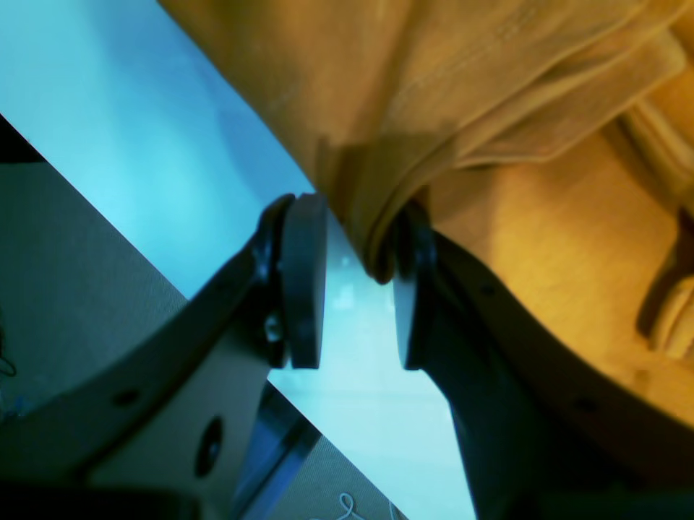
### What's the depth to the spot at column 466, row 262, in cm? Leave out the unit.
8.9

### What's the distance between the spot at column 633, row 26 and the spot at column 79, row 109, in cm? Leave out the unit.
21.2

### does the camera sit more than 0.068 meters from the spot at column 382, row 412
yes

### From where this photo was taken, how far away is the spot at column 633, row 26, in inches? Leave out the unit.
3.9

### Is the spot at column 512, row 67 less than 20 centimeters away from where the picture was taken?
yes

